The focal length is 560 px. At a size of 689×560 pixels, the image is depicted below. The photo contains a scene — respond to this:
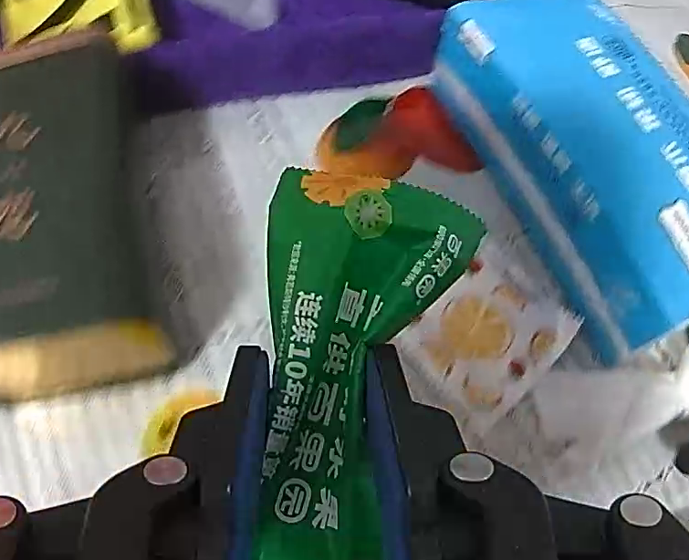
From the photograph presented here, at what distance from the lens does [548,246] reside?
220mm

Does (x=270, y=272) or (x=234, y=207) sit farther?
(x=234, y=207)

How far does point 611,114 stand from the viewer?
0.19 metres

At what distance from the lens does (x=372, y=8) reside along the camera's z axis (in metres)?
0.27

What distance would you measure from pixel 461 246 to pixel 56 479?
15.7cm

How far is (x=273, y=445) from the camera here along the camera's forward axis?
114 millimetres

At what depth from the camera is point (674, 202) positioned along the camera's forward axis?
17.6 cm

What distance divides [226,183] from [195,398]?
0.295ft

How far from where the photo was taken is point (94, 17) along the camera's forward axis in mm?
223

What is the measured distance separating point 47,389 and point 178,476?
0.402 feet

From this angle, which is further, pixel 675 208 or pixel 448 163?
pixel 448 163

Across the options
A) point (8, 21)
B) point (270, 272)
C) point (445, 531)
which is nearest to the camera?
point (445, 531)

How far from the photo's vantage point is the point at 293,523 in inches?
4.35

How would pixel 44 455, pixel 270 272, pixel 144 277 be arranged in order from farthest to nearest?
pixel 44 455 → pixel 144 277 → pixel 270 272

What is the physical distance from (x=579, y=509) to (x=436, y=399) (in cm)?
12.1

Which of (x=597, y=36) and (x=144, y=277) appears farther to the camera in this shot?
(x=597, y=36)

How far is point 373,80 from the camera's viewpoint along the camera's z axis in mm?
255

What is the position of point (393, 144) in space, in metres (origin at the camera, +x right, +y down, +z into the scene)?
(0.022, -0.060, 0.245)

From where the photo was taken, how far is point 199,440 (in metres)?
0.09

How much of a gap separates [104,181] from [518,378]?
161mm

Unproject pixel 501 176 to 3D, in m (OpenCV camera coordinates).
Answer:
(0.069, -0.044, 0.234)

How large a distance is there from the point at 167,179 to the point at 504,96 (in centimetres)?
14.2

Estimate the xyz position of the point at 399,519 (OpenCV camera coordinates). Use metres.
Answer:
(0.008, 0.036, 0.078)
